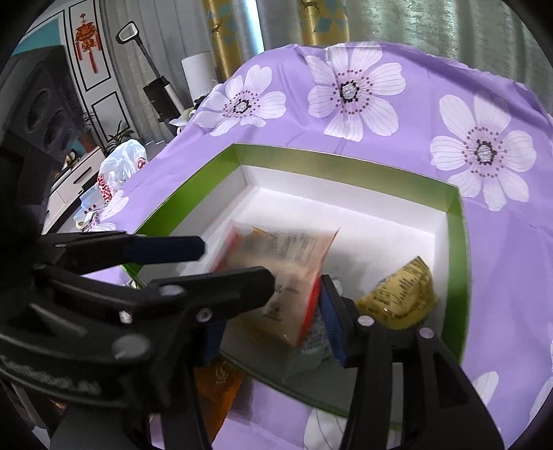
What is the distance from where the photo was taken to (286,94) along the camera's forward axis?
438mm

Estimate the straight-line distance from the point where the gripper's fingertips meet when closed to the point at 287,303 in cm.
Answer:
2.9

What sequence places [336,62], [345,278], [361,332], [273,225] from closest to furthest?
[361,332], [345,278], [273,225], [336,62]

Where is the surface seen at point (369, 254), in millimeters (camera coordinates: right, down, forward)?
(92, 28, 197)

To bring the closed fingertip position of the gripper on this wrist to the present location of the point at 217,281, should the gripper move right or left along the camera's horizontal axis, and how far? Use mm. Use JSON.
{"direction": "left", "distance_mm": 22}

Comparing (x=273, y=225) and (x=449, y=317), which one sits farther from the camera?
(x=273, y=225)

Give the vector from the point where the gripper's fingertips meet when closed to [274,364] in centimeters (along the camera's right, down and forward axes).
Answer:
(-0.4, 7.0, 1.1)

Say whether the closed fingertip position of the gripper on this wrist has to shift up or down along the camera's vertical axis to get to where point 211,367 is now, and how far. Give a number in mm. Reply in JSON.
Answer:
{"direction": "down", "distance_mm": 63}

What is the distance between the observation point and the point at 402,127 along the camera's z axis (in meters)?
0.32

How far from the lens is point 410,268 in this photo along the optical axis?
4.86 inches

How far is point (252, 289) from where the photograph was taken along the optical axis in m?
0.08

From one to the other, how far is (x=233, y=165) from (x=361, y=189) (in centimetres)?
16.3

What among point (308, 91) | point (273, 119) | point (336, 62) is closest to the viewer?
point (336, 62)

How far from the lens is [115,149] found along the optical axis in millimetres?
586

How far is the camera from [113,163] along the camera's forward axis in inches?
22.74

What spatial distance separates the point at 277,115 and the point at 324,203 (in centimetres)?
33.1

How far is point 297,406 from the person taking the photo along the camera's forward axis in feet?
0.38

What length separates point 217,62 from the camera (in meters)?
0.86

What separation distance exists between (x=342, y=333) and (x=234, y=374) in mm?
111

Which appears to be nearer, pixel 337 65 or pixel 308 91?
pixel 337 65

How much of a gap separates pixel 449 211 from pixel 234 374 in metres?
0.24

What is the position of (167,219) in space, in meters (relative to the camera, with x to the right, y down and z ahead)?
(-0.116, -0.007, 0.202)

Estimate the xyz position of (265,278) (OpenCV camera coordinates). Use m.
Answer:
(-0.005, 0.021, 0.085)

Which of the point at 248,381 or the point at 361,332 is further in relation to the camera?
the point at 248,381

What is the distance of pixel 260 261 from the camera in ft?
0.39

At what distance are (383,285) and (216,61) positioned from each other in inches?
49.43

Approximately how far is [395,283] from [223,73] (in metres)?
1.22
